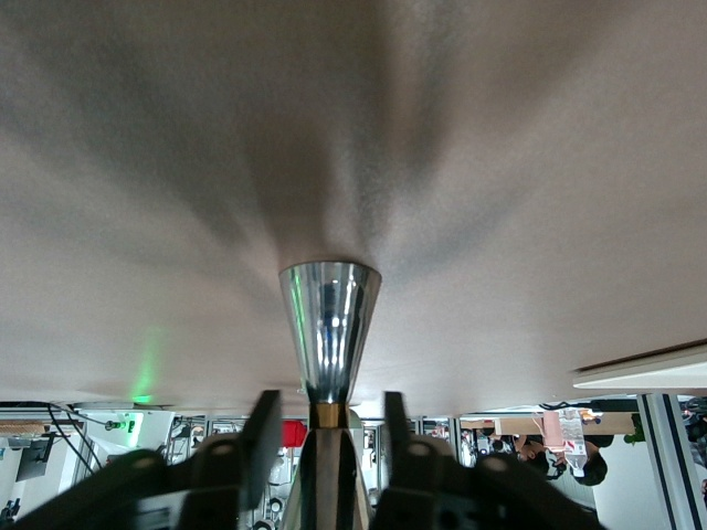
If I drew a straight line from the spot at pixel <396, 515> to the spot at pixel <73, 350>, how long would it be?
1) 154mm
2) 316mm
2)

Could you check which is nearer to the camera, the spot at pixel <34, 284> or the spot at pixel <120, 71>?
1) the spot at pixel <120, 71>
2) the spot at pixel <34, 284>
1)

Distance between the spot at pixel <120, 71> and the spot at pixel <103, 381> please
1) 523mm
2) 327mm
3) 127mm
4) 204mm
1)

